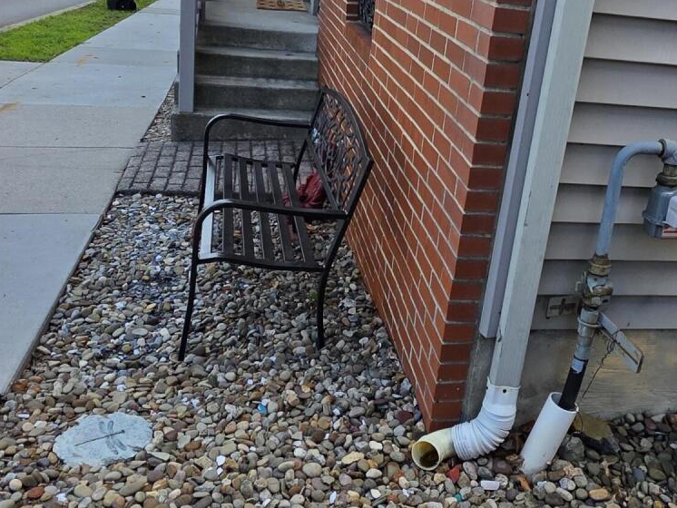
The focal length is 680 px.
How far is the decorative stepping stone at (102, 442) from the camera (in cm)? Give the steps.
Endpoints: (53, 444), (153, 435)
Actual size ≈ 27.9 cm
Size in the image = sqrt((153 - 53)^2 + (444 - 435)^2) = 100 px
Depth = focal length * actual size / size in the image = 680 * 27.9 / 100 = 189.7 cm
